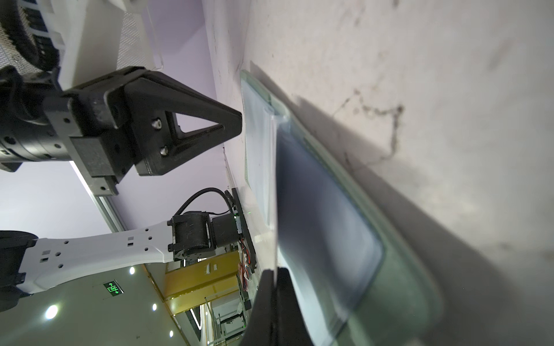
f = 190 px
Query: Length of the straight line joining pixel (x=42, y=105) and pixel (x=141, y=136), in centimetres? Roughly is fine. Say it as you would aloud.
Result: Five centimetres
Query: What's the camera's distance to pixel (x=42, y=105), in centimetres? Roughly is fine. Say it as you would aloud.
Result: Ten centimetres
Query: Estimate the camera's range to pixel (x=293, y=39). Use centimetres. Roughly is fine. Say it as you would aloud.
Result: Eight centimetres
